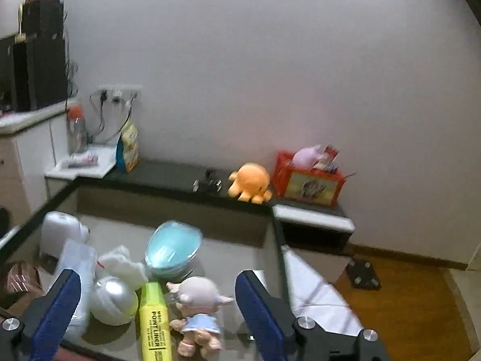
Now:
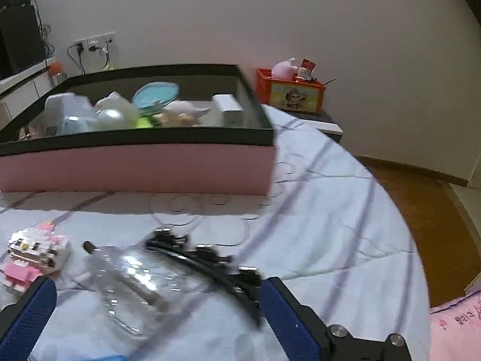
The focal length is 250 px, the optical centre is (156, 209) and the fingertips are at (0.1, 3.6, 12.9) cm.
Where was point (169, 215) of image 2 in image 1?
out of view
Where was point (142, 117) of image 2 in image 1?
[152, 282]
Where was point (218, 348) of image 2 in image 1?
out of view
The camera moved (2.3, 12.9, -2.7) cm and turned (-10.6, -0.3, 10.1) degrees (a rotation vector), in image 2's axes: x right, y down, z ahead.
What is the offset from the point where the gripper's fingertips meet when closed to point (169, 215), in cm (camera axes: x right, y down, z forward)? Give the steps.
In image 1: out of view, so can't triangulate
Estimated depth ≈ 18.7 cm
Right of the camera = (x - centre x) × depth / focal length = (169 - 156) × 18.7 / 250 = 1.0 cm
Down from the camera = (y - centre y) × depth / focal length = (215 - 209) × 18.7 / 250 = 0.4 cm
Offset = (right, down, depth) - fingertips = (1.0, 0.4, 18.7) - (0.1, 3.6, 12.9) = (0.9, -3.2, 5.8) cm
Between the fingers? no
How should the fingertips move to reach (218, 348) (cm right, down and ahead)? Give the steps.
In image 1: out of view, so can't triangulate
Estimated depth ≈ 11.3 cm
Right of the camera ≈ 3.2 cm
Down from the camera ≈ 7.2 cm
Offset = (right, down, depth) - fingertips = (3.2, 7.2, 11.3) - (0.1, 3.6, 12.9) = (3.1, 3.6, -1.6) cm
Between the fingers? no
